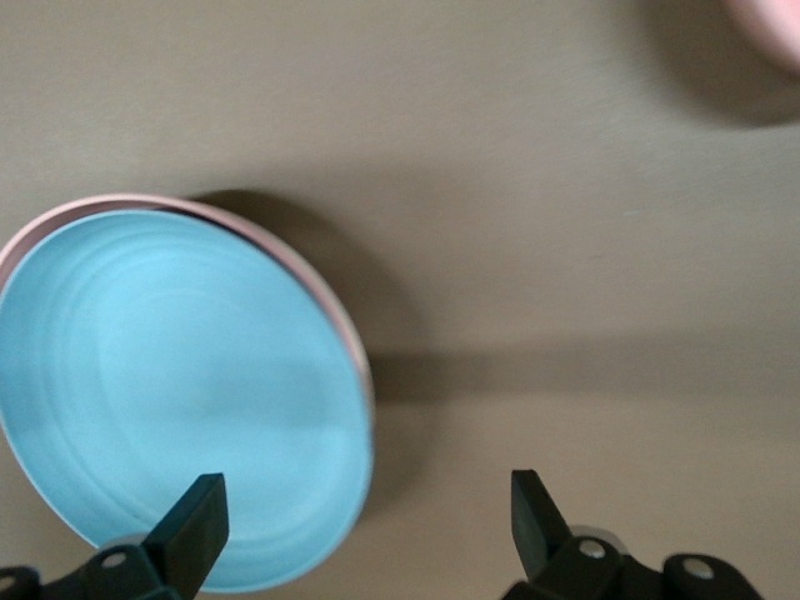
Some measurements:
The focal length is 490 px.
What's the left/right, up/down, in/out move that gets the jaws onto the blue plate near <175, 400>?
4.1 inches to the left, 0.0 inches up and 3.2 inches forward
